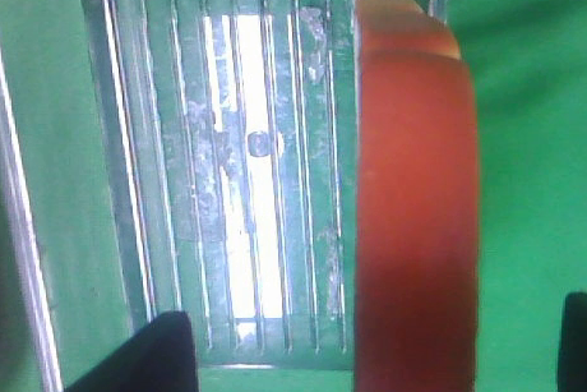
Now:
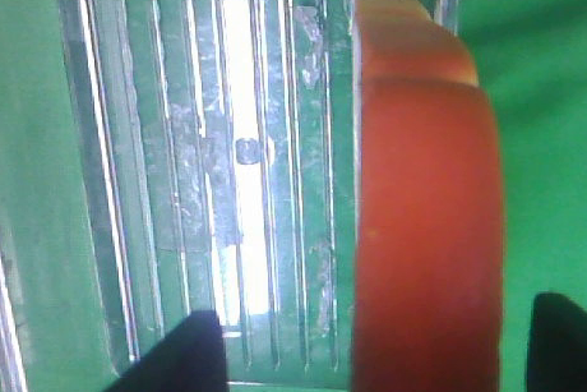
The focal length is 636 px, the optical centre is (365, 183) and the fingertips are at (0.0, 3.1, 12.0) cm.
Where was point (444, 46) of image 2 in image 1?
[433, 29]
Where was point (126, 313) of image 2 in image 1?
[148, 301]
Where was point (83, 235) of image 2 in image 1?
[107, 227]
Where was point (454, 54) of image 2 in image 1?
[441, 35]
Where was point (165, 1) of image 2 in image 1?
[182, 6]
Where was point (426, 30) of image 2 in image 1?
[418, 18]
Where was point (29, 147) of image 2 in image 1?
[60, 144]
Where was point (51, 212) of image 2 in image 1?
[79, 204]
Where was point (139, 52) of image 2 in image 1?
[159, 54]
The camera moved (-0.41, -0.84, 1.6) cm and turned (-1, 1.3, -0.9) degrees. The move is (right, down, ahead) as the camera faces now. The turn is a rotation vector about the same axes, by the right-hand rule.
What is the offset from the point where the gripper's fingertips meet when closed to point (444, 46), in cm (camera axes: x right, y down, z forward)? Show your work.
Match in image 1: (433, 29)
Lens distortion: small
With the camera's turn undone = (433, 29) rotated by (1, -1.3, 0.9) degrees = (421, 19)
Disparity in y = 19 − 46 = -27 px
Pixels from centre = 19 − 183 = -164 px
Depth = (focal length × move down − pixels from centre × move ahead) / disparity = (636 × (-0.84) − (-164) × 1.6) / (-27) = (-534.24 − (-262.4)) / (-27) = -271.84 / (-27) = 10.1 cm
Right of the camera = (x − centre x) × depth / focal length = (444 − 365) × 10.1 / 636 = 1.3 cm
Down from the camera = (y − centre y) × depth / focal length = (46 − 183) × 10.1 / 636 = -2.2 cm
From the fingertips = (right, down, depth) − fingertips = (1.3, -2.2, 10.1) − (0.0, 3.1, 12.0) = (1.3, -5.3, -1.9) cm
Between the fingers? no
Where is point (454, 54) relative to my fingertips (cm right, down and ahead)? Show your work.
Match in image 1: (441, 35)
Lens distortion: small
With the camera's turn undone = (441, 35) rotated by (1, -1.3, 0.9) degrees = (429, 25)
Disparity in y = 25 − 54 = -29 px
Pixels from centre = 25 − 183 = -158 px
Depth = (focal length × move down − pixels from centre × move ahead) / disparity = (636 × (-0.84) − (-158) × 1.6) / (-29) = (-534.24 − (-252.8)) / (-29) = -281.44 / (-29) = 9.7 cm
Right of the camera = (x − centre x) × depth / focal length = (454 − 365) × 9.7 / 636 = 1.4 cm
Down from the camera = (y − centre y) × depth / focal length = (54 − 183) × 9.7 / 636 = -2.0 cm
From the fingertips = (right, down, depth) − fingertips = (1.4, -2.0, 9.7) − (0.0, 3.1, 12.0) = (1.4, -5.1, -2.3) cm
Between the fingers? no
